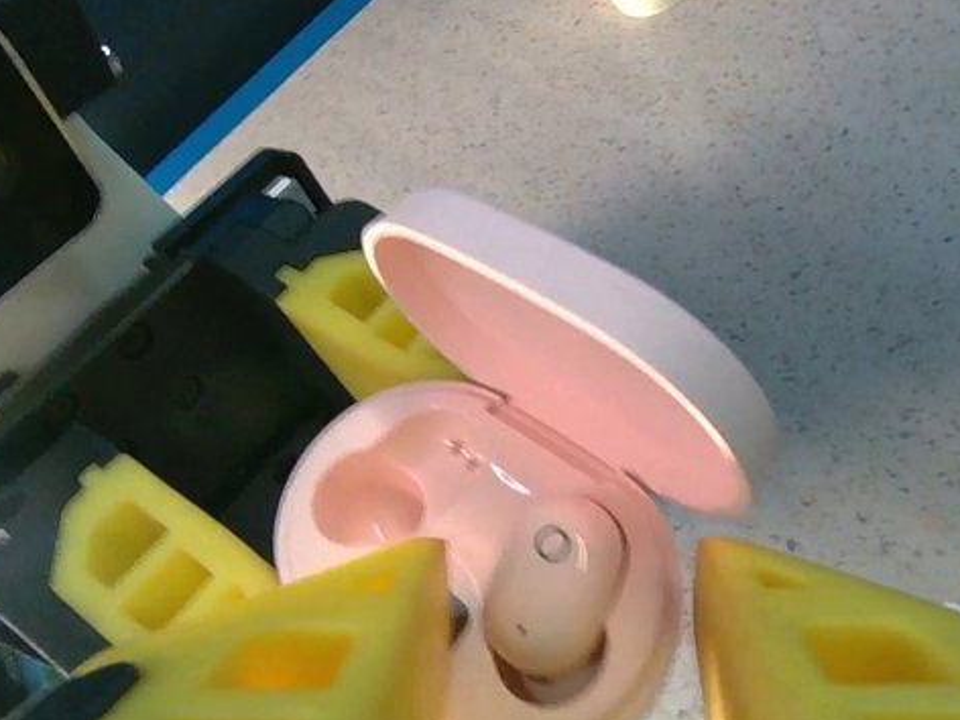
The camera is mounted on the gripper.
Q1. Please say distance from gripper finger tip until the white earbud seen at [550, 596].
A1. roughly 4 millimetres

